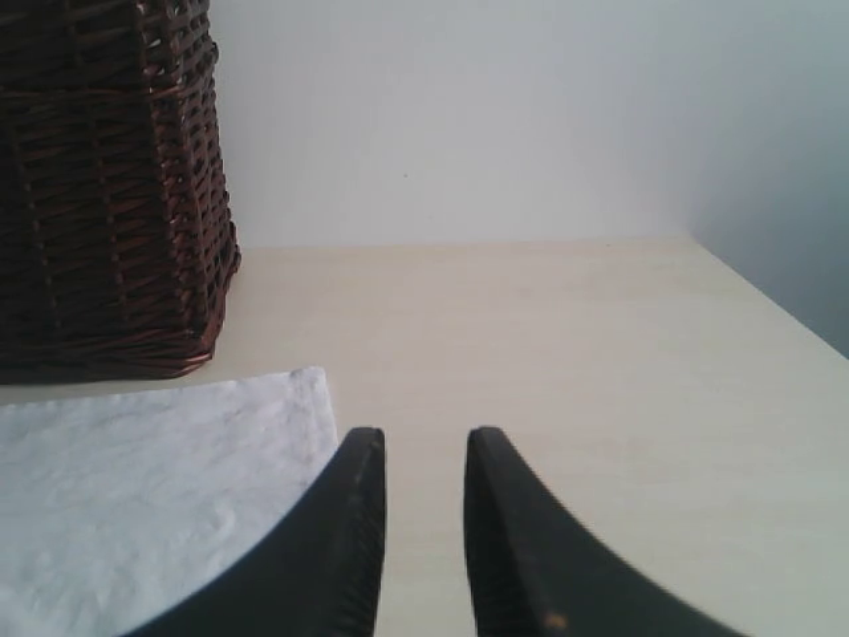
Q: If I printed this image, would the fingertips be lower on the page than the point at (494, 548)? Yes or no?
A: no
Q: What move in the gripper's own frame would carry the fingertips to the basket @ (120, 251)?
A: 19.3 cm left / 5.3 cm down / 31.1 cm forward
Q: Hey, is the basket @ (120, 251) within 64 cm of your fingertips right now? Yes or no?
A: yes
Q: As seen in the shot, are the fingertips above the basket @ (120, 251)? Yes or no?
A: no
